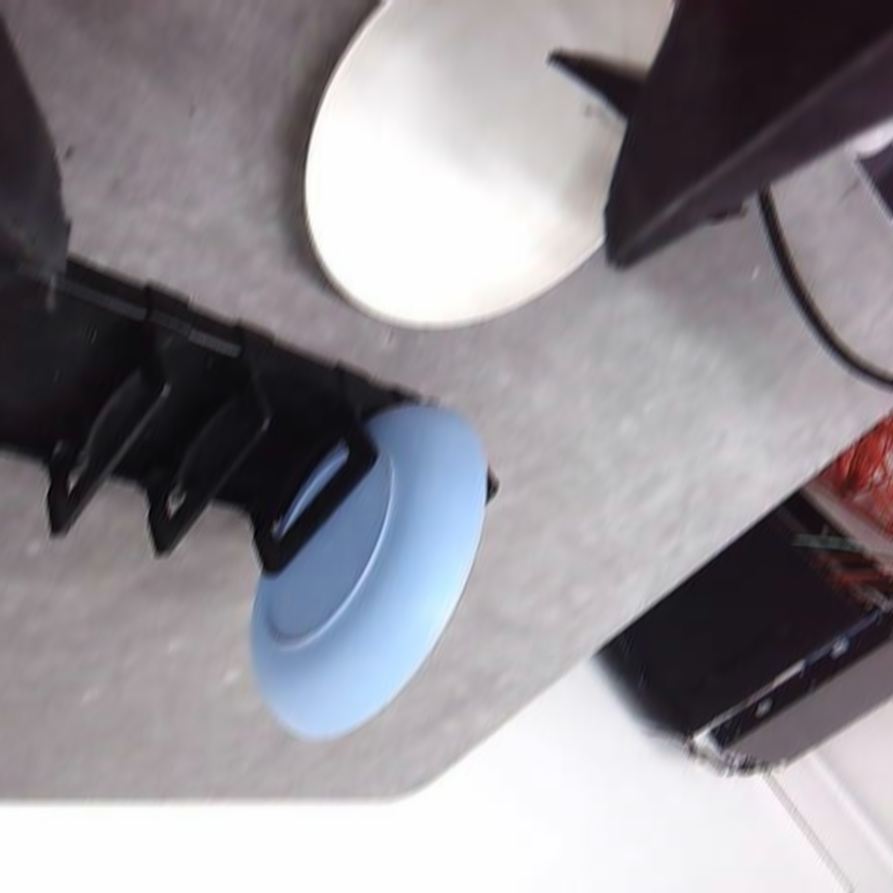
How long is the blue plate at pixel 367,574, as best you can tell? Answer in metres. 0.186 metres
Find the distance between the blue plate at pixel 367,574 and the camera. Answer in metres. 0.420 metres
